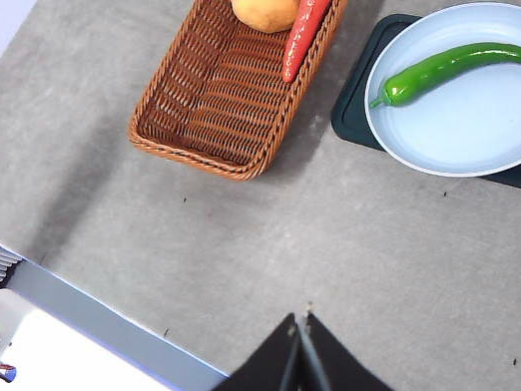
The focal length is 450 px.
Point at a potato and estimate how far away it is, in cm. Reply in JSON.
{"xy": [266, 15], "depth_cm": 52.2}
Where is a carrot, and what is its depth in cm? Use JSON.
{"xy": [295, 40], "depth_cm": 49.8}
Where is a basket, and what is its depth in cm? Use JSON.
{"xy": [216, 110], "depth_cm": 55.9}
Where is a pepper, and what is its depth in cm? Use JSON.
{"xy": [404, 87], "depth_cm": 45.8}
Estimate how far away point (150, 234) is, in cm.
54.4
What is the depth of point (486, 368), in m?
0.385
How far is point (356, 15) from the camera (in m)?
0.549
